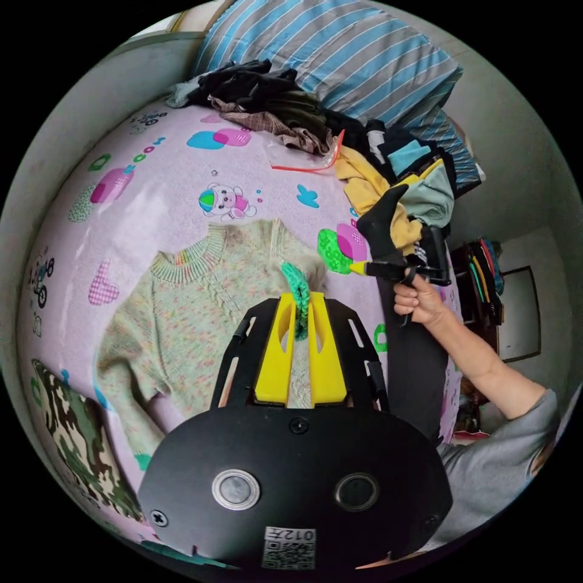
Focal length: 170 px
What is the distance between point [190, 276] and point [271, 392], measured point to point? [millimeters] 313 mm
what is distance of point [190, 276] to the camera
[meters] 0.29 m
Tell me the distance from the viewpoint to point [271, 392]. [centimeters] 6 cm
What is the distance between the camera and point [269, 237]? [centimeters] 39 cm
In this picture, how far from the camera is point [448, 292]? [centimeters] 88 cm
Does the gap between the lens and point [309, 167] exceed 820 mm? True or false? false
